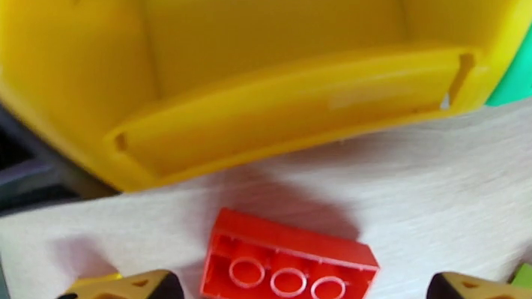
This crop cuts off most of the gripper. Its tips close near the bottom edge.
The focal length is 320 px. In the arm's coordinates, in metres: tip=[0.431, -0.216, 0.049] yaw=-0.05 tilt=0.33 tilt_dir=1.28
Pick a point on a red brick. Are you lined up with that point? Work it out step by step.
Red brick: at (293, 274)
Where the gripper would land: (304, 264)
Error right in the image: about -0.004 m
Error up in the image: about -0.005 m
Image right, in the arm's axes = (cos(yaw), sin(yaw)) = (cos(-0.05), sin(-0.05)) = (0.999, -0.050)
Image up, in the arm's axes = (-sin(yaw), cos(yaw)) = (0.050, 0.999)
Move = error right * image right + error up * image up = -0.004 * (0.999, -0.050) + (-0.005) * (0.050, 0.999) = (-0.004, -0.005) m
Target = tip + move = (0.431, -0.216) + (-0.004, -0.005) = (0.427, -0.221) m
Distance to move = sqrt((-0.004)^2 + (-0.005)^2) = 0.006 m
Lined up (within 0.02 m)? 0.006 < 0.02, so yes
